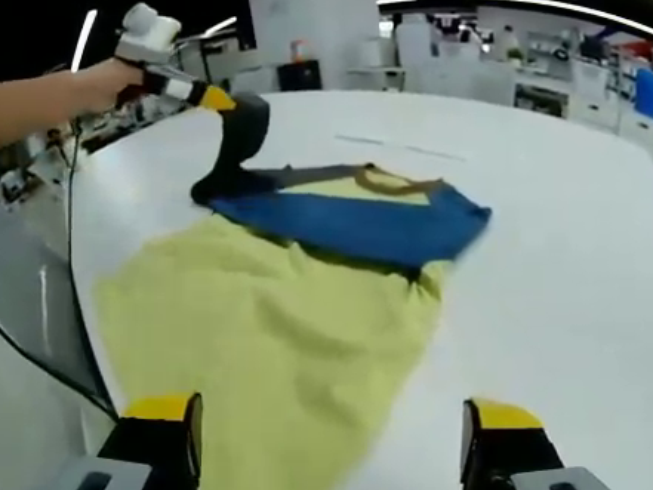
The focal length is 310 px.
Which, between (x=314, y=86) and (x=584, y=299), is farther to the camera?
(x=314, y=86)

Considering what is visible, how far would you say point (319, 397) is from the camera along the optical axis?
0.179 m

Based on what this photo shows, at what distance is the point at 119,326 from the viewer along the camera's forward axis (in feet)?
0.835

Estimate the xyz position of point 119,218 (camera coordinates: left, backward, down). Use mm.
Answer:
(373, -477, -51)

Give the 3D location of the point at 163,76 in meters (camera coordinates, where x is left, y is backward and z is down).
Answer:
(0.200, -0.309, -0.210)

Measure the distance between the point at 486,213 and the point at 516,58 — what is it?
5.539 meters

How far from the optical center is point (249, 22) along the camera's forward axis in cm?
290.3

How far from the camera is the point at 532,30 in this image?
3877 mm

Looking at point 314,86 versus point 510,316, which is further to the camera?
point 314,86

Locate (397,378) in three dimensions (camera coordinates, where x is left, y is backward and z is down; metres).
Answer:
(-0.046, -0.184, 0.085)

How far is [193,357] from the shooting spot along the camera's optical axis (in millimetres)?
219

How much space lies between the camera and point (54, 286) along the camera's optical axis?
46.9 cm

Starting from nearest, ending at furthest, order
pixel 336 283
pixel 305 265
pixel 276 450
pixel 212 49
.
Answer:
pixel 276 450
pixel 336 283
pixel 305 265
pixel 212 49

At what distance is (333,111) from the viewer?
884mm

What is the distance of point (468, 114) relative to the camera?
74.6cm

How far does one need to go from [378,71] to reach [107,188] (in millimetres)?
2638

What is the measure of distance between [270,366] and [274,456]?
0.222 ft

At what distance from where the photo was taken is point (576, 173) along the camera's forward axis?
1.323 feet

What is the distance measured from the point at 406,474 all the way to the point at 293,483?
0.062 metres

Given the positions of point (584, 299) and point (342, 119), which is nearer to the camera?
point (584, 299)

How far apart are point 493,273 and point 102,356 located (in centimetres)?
36.7

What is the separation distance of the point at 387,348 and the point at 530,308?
12.9cm

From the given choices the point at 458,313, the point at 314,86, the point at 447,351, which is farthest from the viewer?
the point at 314,86
